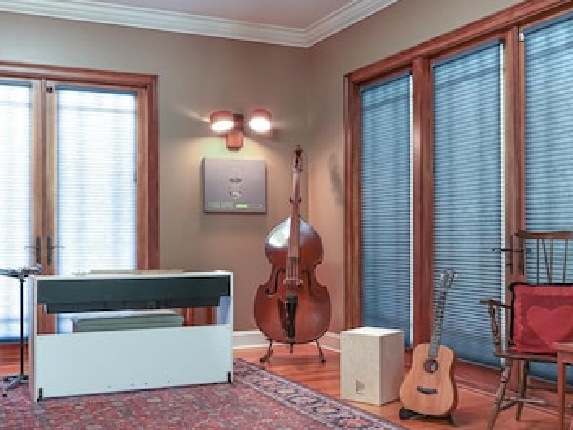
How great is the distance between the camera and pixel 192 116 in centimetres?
598

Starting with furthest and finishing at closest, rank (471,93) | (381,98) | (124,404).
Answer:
(381,98), (471,93), (124,404)

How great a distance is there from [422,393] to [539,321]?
0.70 metres

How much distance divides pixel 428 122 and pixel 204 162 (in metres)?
1.95

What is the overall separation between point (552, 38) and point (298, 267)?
2.20 m

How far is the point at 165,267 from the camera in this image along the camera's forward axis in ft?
19.0

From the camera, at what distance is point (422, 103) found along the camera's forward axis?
5.06 meters

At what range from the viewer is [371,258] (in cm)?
571

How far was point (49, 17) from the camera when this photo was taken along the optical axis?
551 cm

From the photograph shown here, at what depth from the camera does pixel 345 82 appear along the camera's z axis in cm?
592

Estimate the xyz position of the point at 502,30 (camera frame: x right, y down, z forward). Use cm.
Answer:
(132, -113, 442)

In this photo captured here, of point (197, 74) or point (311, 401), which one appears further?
point (197, 74)

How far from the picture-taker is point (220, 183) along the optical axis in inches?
237

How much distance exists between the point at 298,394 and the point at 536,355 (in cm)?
148

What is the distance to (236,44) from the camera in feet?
20.3

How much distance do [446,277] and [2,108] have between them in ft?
11.9

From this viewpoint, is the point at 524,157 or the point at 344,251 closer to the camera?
the point at 524,157

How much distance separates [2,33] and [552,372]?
14.9 ft

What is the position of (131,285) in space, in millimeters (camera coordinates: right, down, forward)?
(-972, 443, 4331)

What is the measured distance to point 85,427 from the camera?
3449mm

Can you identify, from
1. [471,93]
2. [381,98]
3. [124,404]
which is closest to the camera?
[124,404]

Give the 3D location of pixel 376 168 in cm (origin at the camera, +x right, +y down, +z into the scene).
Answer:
(72, -37, 565)

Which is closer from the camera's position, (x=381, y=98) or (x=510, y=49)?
(x=510, y=49)
